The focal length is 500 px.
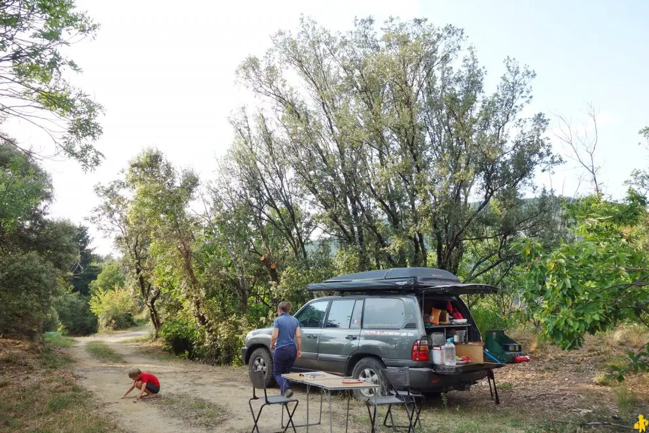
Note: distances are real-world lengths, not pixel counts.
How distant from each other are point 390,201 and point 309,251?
3199mm

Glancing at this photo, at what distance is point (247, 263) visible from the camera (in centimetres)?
1595

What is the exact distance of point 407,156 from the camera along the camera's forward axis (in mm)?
13606

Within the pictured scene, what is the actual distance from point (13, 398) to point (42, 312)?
8.04 meters

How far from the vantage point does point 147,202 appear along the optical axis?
1741cm

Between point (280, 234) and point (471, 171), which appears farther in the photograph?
point (280, 234)

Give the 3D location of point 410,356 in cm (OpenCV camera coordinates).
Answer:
(127, 207, 742)

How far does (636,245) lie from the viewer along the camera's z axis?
10.5m

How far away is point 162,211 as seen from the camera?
57.2 feet

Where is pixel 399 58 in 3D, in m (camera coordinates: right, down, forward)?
(2.11, -4.46, 14.19)

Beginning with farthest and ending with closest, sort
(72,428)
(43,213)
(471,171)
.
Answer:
(43,213)
(471,171)
(72,428)

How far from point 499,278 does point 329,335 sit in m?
7.60

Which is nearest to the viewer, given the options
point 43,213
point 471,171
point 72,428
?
point 72,428

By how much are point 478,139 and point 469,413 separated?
7937mm

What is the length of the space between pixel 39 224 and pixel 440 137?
14.8m

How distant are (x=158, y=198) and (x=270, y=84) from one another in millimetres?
5549

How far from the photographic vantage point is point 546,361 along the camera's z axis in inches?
482

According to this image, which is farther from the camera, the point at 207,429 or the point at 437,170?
the point at 437,170

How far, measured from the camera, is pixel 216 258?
1677 cm

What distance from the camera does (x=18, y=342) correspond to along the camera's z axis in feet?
57.3

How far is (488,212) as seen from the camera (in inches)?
563

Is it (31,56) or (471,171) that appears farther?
(471,171)

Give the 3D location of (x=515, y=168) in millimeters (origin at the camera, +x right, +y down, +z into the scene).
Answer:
(5299, -1344, 13932)
